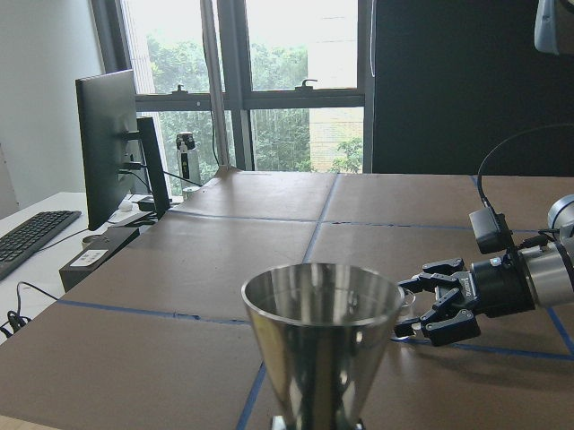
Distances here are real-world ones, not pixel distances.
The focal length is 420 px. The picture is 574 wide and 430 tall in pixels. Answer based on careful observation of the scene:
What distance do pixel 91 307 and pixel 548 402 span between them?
2.188 feet

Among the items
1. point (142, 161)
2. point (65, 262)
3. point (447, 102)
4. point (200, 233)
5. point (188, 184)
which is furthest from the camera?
point (447, 102)

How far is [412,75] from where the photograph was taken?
1.521 m

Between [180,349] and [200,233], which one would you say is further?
[200,233]

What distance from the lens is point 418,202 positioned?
42.13 inches

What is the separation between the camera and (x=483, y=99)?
4.915ft

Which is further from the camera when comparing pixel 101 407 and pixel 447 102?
pixel 447 102

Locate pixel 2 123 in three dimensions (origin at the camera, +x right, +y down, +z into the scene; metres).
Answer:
(-1.345, -0.445, 1.957)

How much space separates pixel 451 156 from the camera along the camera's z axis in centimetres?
159.5

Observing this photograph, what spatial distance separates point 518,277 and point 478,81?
1.217 metres

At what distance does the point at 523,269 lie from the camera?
0.473 metres

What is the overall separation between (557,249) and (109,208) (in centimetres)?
89.6

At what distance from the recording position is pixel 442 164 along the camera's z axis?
1.615 metres

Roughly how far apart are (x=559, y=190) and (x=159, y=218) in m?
1.084

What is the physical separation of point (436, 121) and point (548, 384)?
4.027ft

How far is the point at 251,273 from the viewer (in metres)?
0.777

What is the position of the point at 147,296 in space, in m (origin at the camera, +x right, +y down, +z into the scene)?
(-0.242, 0.138, 0.720)

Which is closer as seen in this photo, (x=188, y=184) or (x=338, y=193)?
(x=338, y=193)

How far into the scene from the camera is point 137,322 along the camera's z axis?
0.656 m

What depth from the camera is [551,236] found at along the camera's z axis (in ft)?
1.693

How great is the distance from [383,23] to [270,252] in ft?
3.469

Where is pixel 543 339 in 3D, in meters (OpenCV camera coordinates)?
(0.349, 0.168, 0.568)

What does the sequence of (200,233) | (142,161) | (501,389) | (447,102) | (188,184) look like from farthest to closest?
(447,102) > (188,184) > (142,161) > (200,233) > (501,389)
